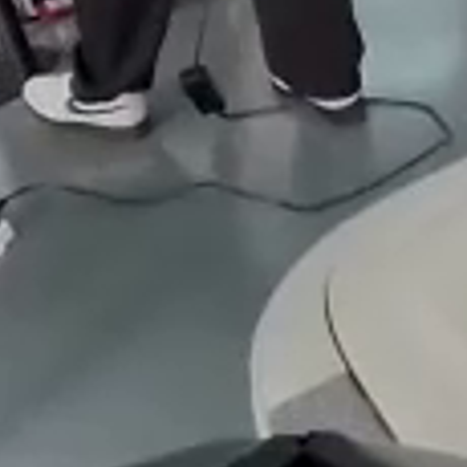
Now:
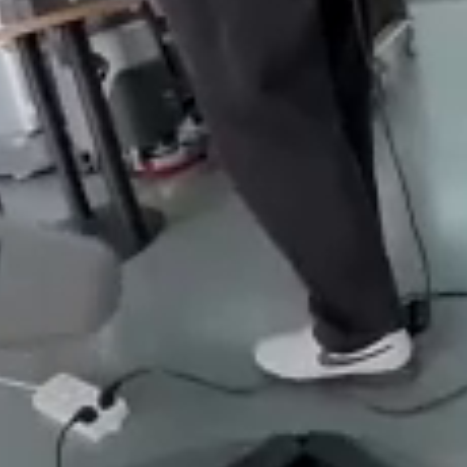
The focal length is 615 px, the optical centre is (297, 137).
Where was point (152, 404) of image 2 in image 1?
[37, 222]
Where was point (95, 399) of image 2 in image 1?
out of view
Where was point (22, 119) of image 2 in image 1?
out of view
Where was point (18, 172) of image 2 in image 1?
out of view
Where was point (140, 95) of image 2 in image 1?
out of view
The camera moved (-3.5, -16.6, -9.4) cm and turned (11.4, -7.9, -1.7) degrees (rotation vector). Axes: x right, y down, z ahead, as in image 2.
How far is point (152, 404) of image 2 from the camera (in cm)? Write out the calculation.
Same point in image 1: (37, 222)
Lens distortion: too large to triangulate
Depth ≈ 110.1 cm
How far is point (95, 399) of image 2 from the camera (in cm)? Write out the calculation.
Same point in image 1: out of view, so can't triangulate
Depth ≈ 109.8 cm
